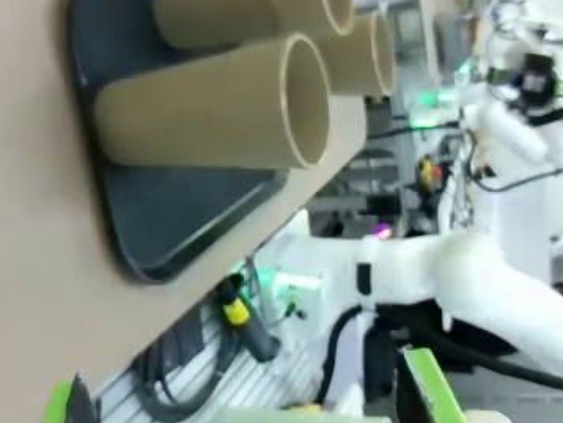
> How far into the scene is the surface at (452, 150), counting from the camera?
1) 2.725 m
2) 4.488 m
1
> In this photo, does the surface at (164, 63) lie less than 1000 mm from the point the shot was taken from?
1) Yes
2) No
1
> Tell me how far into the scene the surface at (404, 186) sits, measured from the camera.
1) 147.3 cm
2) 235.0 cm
2
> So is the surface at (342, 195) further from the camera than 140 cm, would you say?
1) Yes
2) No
1
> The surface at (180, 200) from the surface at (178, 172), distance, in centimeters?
2.5 cm
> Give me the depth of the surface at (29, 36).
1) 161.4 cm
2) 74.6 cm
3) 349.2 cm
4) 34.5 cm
4
